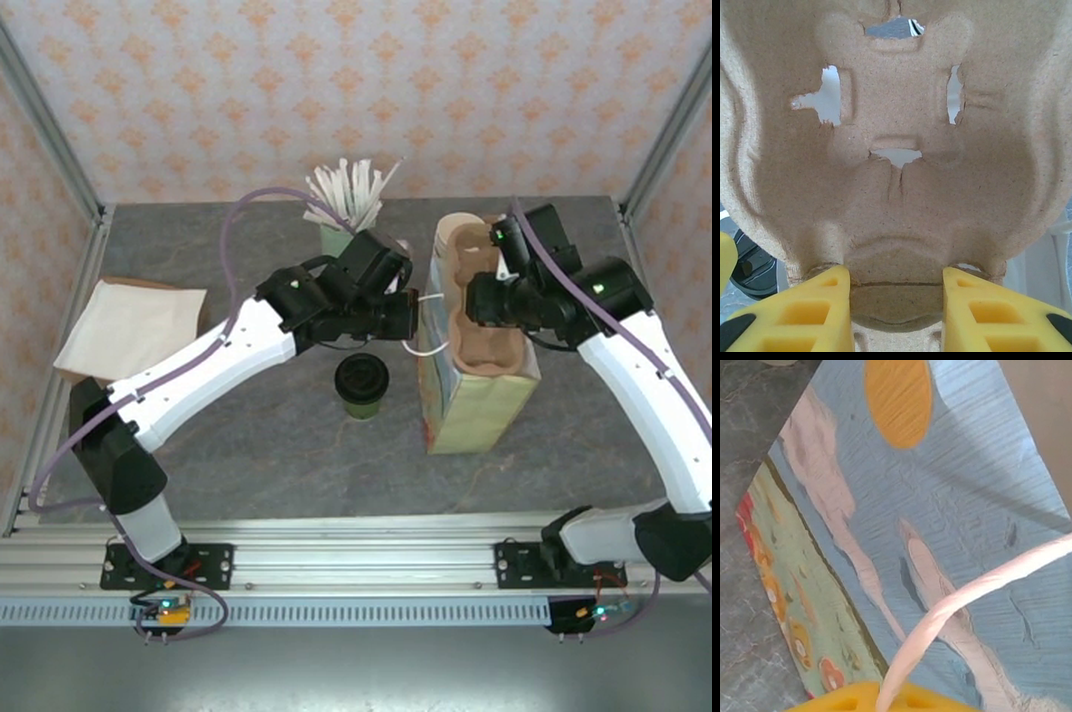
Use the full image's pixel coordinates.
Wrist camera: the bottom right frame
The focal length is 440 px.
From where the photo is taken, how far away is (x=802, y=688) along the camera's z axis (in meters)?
0.322

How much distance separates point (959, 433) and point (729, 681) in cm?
26.9

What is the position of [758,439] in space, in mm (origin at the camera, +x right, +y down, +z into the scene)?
(-107, -75, 338)

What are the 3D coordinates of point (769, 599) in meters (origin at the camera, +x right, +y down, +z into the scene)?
(-0.094, 0.047, 0.321)

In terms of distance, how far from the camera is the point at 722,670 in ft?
0.982

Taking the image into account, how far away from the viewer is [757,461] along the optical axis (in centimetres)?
33.5

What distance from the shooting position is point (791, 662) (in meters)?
0.322

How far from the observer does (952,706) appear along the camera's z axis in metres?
0.078

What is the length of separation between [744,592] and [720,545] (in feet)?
0.128

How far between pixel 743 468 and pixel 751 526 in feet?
0.202

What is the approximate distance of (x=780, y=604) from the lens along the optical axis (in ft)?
0.980

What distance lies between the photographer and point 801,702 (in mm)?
320

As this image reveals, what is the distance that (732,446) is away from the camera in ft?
1.073
